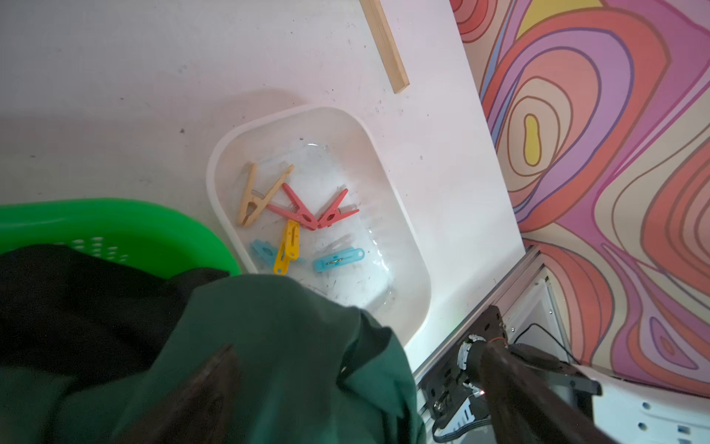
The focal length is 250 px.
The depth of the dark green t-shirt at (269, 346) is 11.3 cm.
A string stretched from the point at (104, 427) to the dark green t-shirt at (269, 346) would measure 5.6 cm.
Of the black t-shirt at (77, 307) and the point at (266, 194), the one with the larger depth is the point at (266, 194).
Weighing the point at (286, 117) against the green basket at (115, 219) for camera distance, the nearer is the green basket at (115, 219).
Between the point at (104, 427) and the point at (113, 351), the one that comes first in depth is the point at (104, 427).
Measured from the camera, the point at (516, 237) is 50.6 cm away.
